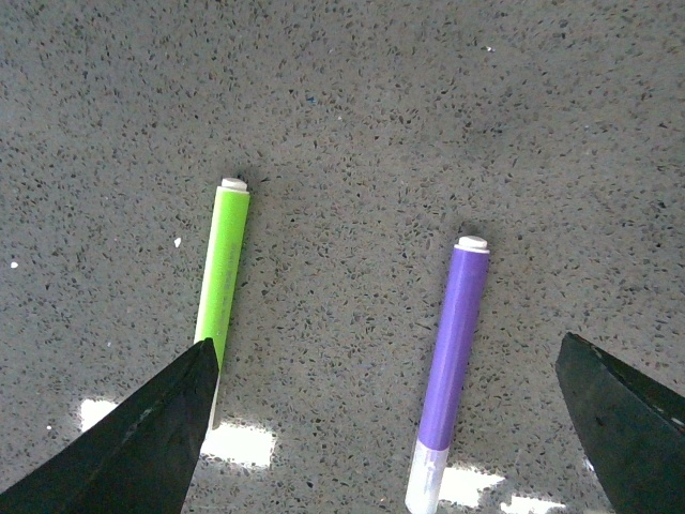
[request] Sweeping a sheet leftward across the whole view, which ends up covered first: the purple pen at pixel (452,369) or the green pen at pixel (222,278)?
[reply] the purple pen
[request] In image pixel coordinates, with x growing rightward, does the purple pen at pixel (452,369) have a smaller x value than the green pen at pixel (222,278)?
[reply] no
